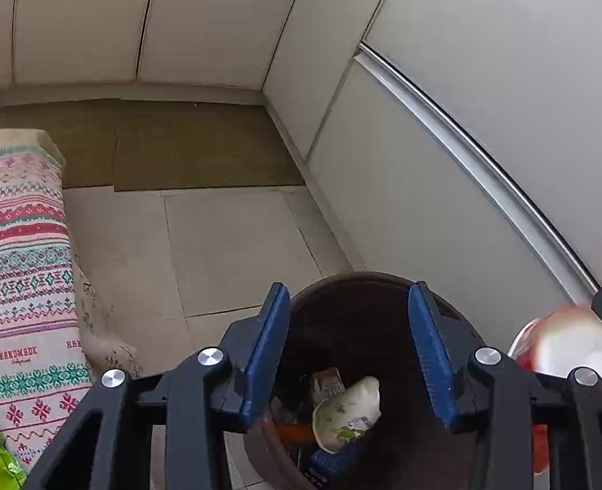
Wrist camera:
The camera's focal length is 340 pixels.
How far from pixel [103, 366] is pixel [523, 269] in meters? Straight line: 0.475 m.
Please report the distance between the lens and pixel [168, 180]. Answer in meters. I'd estimate 0.744 m.
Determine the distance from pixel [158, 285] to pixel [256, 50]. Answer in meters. Looks like 0.713 m.
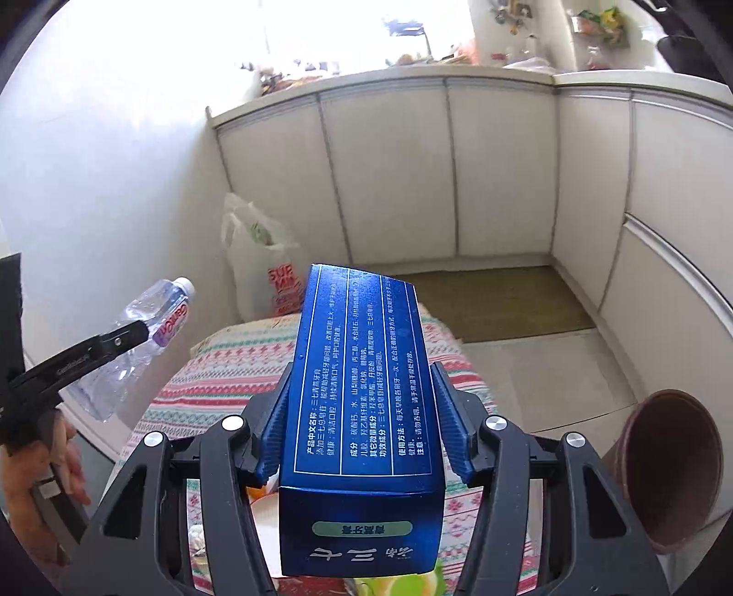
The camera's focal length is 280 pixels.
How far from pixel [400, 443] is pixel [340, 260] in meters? Straight line: 1.026 m.
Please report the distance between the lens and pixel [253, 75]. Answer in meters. I'd estimate 0.984 m.
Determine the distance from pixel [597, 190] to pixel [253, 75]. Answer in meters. Looks like 1.519 m.
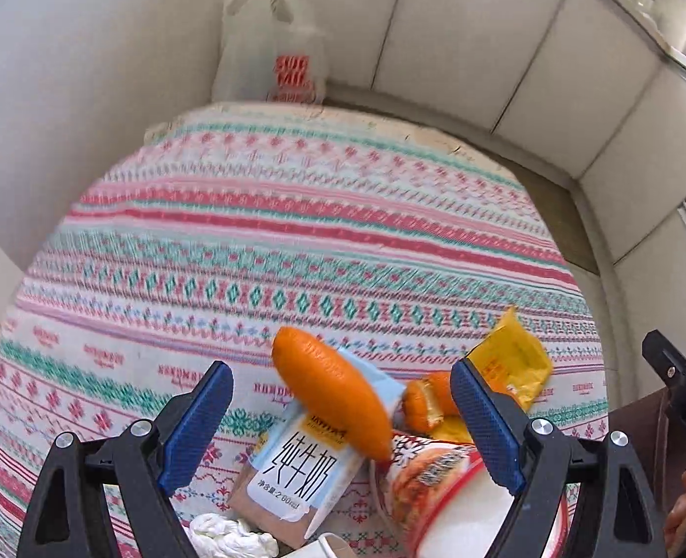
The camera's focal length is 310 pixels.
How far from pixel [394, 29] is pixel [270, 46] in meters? Straight line: 0.342 m.
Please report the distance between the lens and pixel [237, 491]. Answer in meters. I'd estimate 0.130 m.
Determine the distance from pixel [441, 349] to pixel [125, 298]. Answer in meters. Looks like 0.254 m.
